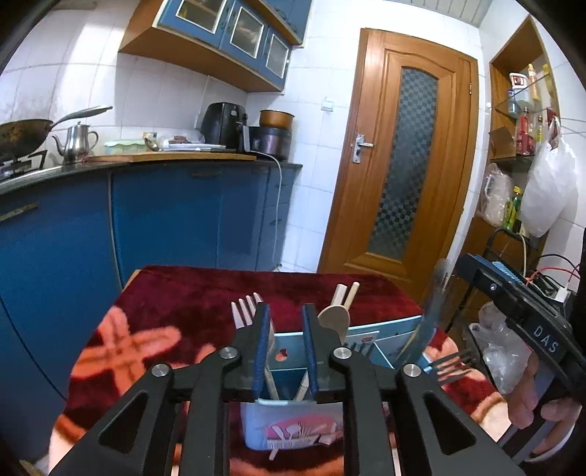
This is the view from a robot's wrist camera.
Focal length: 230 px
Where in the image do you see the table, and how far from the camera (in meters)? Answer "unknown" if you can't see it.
column 176, row 304, 0.308 meters
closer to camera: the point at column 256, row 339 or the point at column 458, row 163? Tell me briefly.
The nearer one is the point at column 256, row 339.
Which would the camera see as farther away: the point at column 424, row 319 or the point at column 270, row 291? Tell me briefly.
The point at column 270, row 291, it's more distant.
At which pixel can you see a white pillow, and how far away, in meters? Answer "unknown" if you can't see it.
unknown
